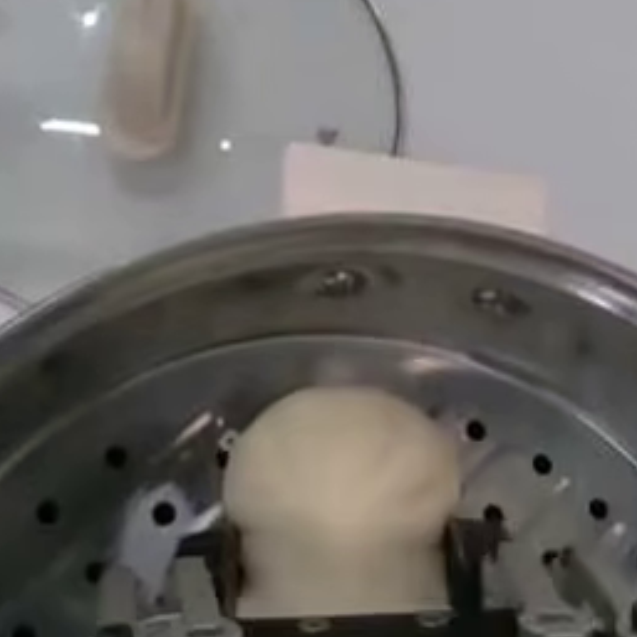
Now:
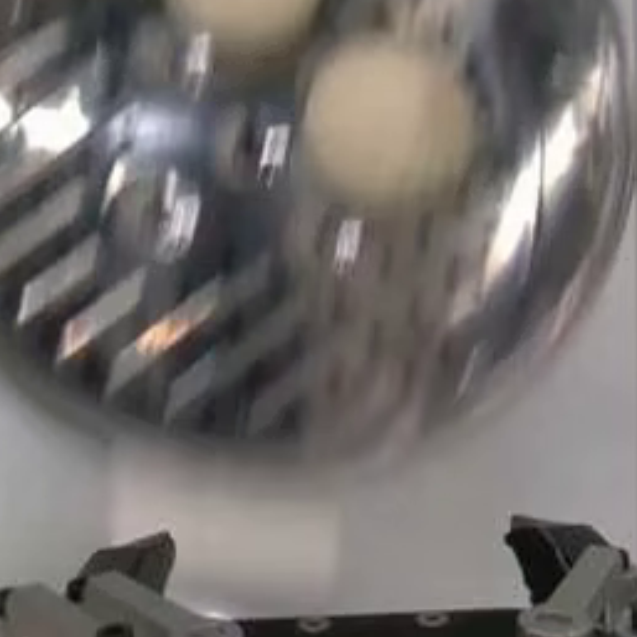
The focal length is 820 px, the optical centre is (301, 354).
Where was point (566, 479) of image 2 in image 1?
out of view
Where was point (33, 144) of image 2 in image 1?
out of view
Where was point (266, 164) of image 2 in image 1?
out of view
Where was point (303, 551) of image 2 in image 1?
out of view
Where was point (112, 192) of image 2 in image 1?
out of view
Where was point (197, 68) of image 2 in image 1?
out of view
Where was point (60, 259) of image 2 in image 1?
out of view
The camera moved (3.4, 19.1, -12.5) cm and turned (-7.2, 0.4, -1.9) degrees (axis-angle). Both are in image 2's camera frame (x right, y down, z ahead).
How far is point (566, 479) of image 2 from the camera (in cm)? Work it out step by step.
Match in image 1: out of view, so can't triangulate
Estimated depth ≈ 54.7 cm
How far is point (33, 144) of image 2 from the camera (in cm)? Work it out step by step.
Match in image 1: out of view, so can't triangulate
Estimated depth ≈ 35.0 cm
